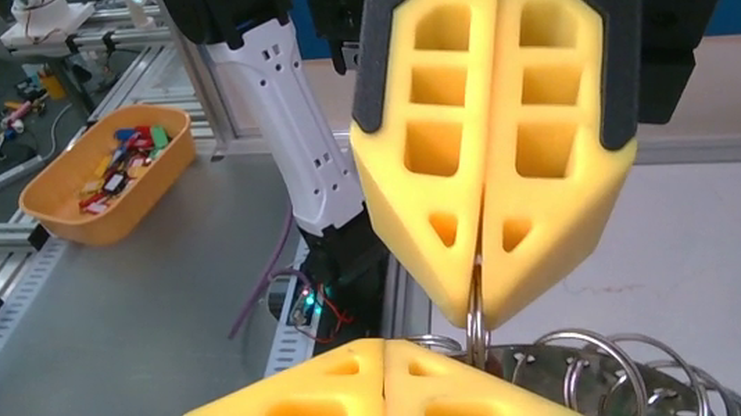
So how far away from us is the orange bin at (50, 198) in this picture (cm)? 77.1 centimetres
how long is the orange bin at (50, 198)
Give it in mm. 251 millimetres
